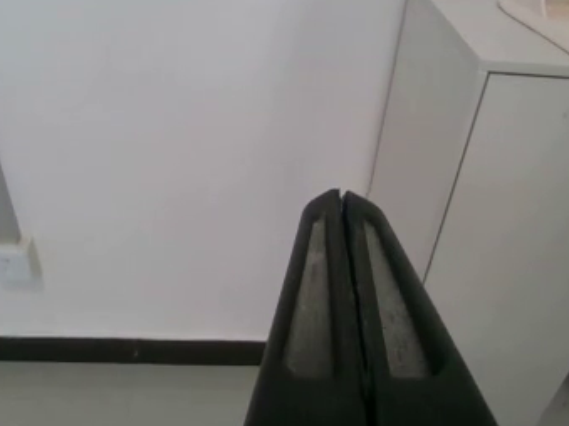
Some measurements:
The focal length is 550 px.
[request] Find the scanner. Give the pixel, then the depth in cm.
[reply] no scanner in this image
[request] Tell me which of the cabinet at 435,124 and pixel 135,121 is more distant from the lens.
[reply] pixel 135,121
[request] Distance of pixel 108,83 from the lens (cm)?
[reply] 70.7
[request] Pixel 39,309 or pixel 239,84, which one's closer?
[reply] pixel 239,84
